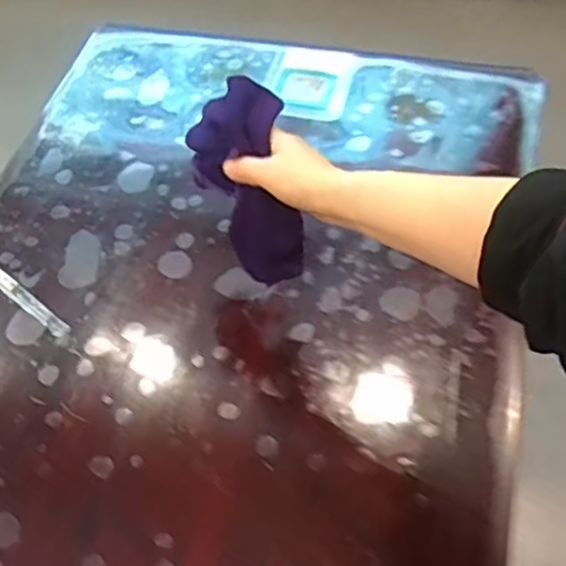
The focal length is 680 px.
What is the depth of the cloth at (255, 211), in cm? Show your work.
Edge pixels: (233, 75), (267, 286)
Physical span ≈ 19.8 cm
Span in pixels = sqrt((267 - 233)^2 + (286 - 75)^2) = 214 px
Depth = focal length * physical span / span in pixels = 680 * 19.8 / 214 = 62.9 cm
